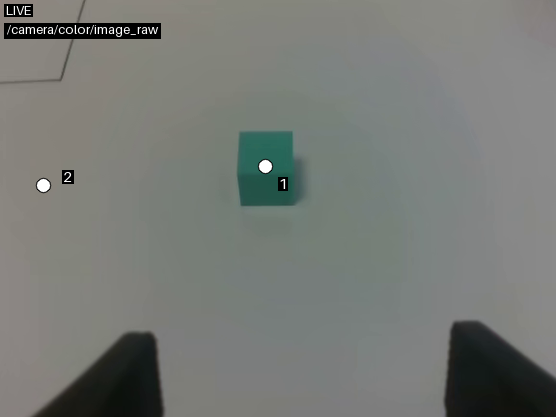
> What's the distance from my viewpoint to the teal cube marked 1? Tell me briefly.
Approximately 395mm.
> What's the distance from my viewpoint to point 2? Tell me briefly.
Depth: 434mm.
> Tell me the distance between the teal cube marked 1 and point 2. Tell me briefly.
Somewhere around 203mm.
